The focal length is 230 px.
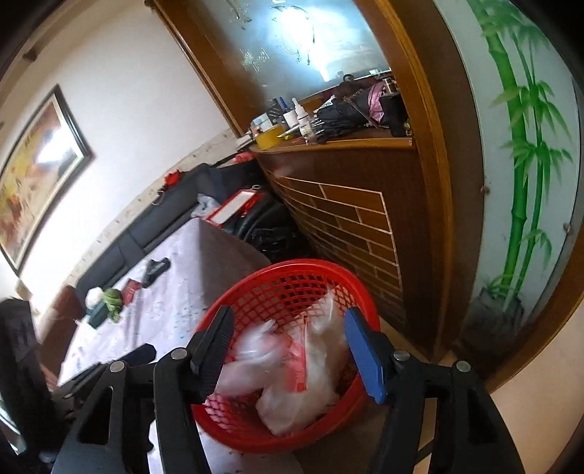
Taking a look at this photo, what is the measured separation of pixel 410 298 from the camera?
0.543 metres

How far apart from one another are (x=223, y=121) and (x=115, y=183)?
3.511 ft

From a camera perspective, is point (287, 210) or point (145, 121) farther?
point (145, 121)

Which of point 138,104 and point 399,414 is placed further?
point 138,104

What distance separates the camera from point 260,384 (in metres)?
0.213

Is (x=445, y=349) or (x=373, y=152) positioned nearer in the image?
(x=373, y=152)

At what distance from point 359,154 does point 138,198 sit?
73.45 inches

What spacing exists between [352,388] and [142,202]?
6.591 feet

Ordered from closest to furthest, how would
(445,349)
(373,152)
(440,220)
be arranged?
(440,220), (373,152), (445,349)

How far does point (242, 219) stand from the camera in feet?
3.870

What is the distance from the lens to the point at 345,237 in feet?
2.199

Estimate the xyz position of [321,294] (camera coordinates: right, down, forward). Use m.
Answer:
(0.041, 0.051, 0.267)

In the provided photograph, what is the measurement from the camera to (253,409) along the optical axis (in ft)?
0.687

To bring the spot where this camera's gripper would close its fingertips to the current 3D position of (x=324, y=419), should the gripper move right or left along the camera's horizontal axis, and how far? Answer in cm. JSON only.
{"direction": "right", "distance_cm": 2.3}

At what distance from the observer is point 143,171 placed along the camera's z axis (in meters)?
1.499

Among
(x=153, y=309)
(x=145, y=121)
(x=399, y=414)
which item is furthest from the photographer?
(x=145, y=121)

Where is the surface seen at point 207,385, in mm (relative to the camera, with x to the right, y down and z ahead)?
(-32, 53, 74)

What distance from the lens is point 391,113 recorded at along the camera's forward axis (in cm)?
25.1

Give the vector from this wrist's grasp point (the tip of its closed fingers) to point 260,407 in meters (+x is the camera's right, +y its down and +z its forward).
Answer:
(-0.031, 0.133, 0.071)

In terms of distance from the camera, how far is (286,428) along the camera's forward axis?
0.170 metres

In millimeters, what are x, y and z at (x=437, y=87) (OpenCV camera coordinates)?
(184, -203, 173)

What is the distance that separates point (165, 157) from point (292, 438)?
6.428ft

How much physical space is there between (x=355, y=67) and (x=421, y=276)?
0.507 m

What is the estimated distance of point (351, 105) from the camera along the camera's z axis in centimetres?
33.7

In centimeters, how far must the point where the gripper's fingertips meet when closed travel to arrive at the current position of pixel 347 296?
10.3

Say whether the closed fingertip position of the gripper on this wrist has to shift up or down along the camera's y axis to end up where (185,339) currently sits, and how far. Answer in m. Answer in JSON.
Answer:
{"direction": "down", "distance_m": 0.099}

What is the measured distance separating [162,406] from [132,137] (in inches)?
80.81
